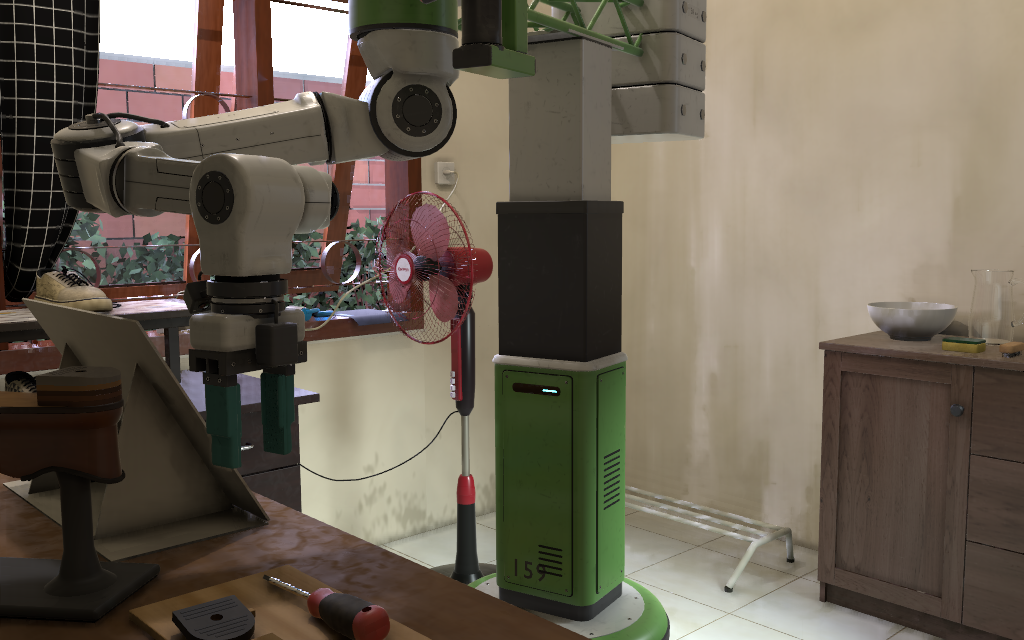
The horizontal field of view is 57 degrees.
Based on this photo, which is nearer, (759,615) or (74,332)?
(74,332)

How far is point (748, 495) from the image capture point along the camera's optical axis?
3491mm

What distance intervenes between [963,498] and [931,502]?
3.66 inches

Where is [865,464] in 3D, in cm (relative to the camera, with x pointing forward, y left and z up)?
(271.4, -101.9, -41.7)

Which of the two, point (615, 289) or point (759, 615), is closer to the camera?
point (615, 289)

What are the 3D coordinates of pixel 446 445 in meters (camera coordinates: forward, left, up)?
(3.564, 0.248, -0.475)

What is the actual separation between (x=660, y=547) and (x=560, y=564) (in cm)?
186.9

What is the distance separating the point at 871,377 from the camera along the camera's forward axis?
8.790 feet

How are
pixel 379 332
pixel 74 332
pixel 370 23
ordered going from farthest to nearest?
pixel 379 332 > pixel 74 332 > pixel 370 23

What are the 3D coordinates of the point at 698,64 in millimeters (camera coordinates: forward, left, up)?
(1754, -347, 476)

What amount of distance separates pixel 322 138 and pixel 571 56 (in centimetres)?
51.5

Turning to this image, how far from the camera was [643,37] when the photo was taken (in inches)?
66.22

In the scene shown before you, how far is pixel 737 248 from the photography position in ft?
11.286

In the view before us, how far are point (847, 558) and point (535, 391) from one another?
1651 mm

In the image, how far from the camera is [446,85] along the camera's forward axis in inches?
47.36

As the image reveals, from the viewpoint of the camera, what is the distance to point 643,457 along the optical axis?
384.9cm

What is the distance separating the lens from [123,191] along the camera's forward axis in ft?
3.229

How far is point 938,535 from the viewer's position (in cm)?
257.5

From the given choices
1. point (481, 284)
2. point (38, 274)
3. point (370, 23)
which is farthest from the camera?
point (481, 284)

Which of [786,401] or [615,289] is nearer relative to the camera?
[615,289]

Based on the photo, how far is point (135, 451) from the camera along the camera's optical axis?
112.6cm

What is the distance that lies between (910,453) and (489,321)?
1.631 meters

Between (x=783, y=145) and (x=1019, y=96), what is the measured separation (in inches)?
30.11
